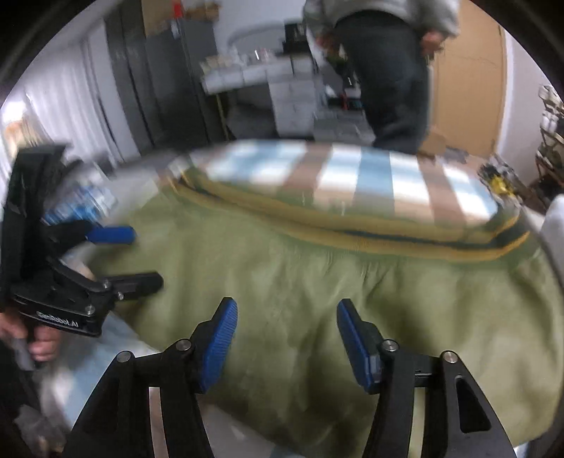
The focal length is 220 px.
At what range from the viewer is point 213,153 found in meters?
0.533

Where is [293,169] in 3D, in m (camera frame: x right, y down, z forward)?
(0.014, -0.139, 0.401)

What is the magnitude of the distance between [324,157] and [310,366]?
403 millimetres

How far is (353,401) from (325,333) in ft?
0.194

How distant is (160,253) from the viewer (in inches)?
8.94

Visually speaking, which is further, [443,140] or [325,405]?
[443,140]

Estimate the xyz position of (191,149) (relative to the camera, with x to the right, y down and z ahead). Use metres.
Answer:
(-0.841, -0.828, 1.681)

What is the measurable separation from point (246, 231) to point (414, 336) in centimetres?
19.8

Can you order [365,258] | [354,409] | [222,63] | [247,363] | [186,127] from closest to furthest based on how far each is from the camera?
1. [354,409]
2. [247,363]
3. [365,258]
4. [222,63]
5. [186,127]

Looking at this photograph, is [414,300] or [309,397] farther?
[414,300]

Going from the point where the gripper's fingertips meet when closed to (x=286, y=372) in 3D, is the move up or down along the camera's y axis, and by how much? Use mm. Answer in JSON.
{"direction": "down", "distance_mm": 58}

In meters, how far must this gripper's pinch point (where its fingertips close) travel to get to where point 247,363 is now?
0.064

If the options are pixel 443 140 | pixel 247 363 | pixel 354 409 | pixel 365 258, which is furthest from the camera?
pixel 443 140

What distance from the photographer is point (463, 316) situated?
0.453 ft

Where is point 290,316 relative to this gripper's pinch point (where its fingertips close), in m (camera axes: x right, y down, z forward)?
(0.002, 0.024, 0.043)

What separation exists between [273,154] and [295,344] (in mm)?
420

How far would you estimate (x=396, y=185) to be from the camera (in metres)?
0.338

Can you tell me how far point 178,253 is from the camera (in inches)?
8.90

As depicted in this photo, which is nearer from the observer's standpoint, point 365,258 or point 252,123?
point 365,258

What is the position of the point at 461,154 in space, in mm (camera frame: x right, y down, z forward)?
(1504, -760, 1308)

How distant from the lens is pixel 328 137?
3.979 ft

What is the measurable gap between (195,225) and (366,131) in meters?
1.187

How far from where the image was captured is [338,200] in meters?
0.316

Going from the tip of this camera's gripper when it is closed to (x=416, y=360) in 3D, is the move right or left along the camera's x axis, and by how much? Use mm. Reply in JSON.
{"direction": "right", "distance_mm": 50}

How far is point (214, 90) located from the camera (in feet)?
4.107

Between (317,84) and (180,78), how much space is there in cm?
105.2

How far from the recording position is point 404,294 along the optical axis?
6.53 inches
